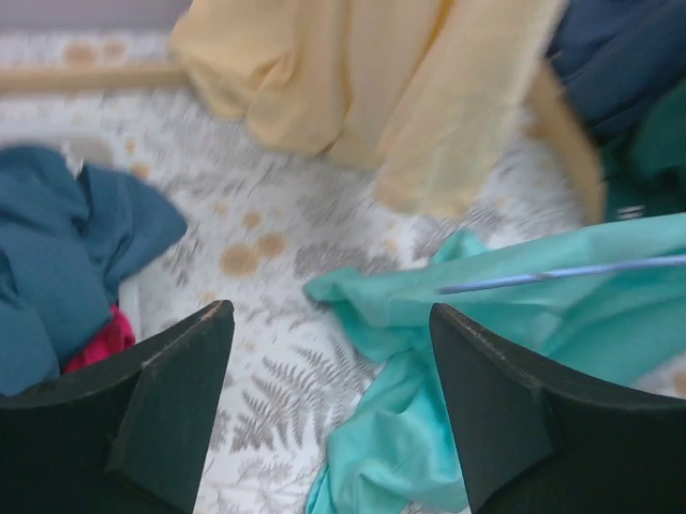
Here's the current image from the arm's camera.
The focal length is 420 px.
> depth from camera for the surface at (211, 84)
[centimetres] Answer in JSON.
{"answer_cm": 52.0}
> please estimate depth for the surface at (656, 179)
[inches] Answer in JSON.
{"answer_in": 20.0}
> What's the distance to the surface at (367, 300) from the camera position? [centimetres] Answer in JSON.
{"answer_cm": 40.2}
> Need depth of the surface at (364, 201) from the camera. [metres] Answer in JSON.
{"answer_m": 0.529}
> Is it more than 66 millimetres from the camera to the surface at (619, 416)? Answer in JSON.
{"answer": false}
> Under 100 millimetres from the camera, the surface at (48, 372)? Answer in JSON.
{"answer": false}
